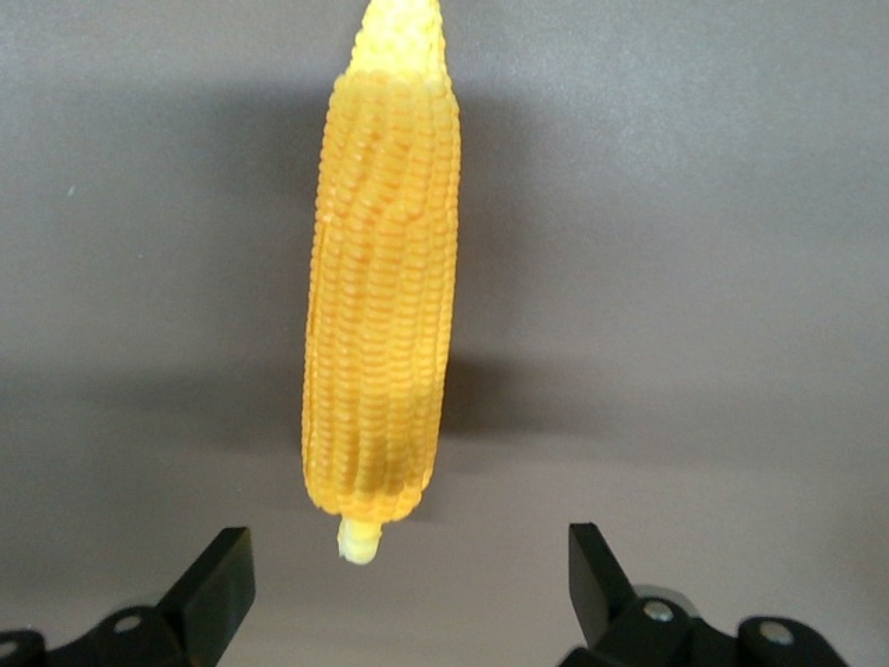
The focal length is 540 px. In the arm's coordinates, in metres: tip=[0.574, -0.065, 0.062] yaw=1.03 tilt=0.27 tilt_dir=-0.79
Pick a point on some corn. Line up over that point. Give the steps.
Corn: at (384, 250)
Where the gripper would land: (421, 475)
Offset right in the image: about -0.008 m
Offset up in the image: about 0.081 m
Image right, in the arm's axes = (cos(yaw), sin(yaw)) = (cos(1.03), sin(1.03)) = (0.515, 0.857)
Image up, in the arm's axes = (-sin(yaw), cos(yaw)) = (-0.857, 0.515)
Move = offset right * image right + offset up * image up = -0.008 * (0.515, 0.857) + 0.081 * (-0.857, 0.515) = (-0.074, 0.035) m
Target = tip + move = (0.574, -0.065) + (-0.074, 0.035) = (0.500, -0.030) m
Distance to move = sqrt((-0.074)^2 + 0.035^2) = 0.082 m
Lined up to begin with (within 0.02 m)? 0.082 >= 0.02, so no
